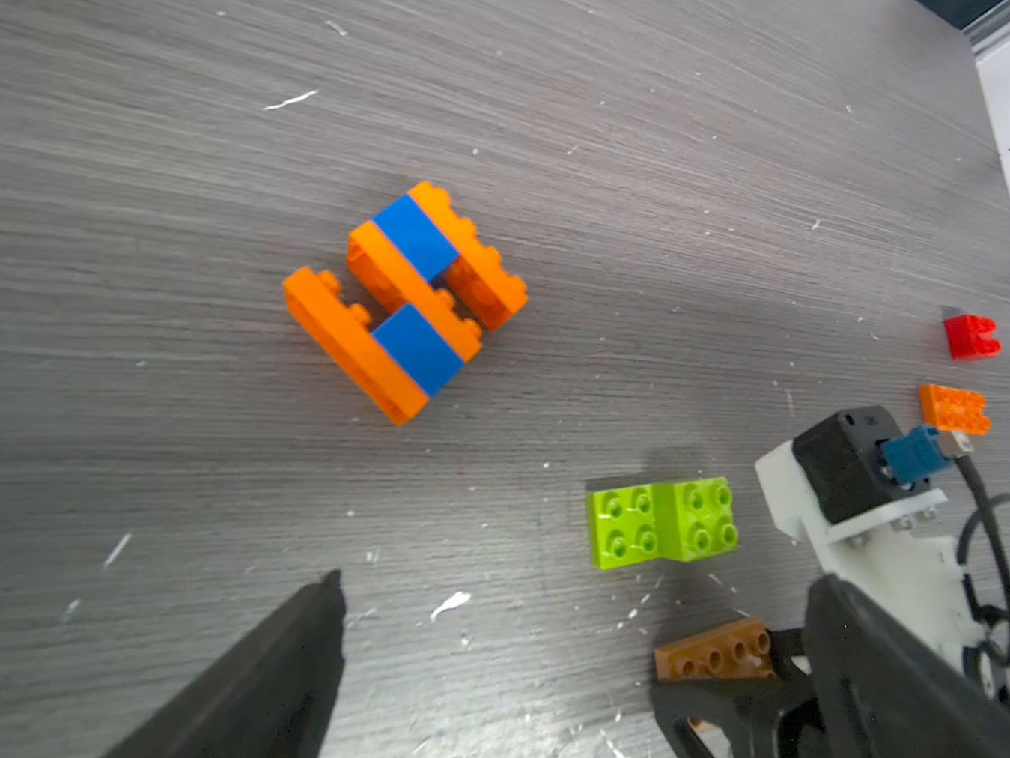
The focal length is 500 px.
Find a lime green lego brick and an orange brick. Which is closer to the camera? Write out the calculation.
Lime green lego brick: at (696, 528), depth ≈ 22.7 cm
Orange brick: at (951, 407), depth ≈ 37.9 cm
Depths: 22.7 < 37.9
Closer to the camera: lime green lego brick
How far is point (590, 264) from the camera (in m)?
0.28
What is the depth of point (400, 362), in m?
0.19
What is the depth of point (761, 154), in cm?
36.9
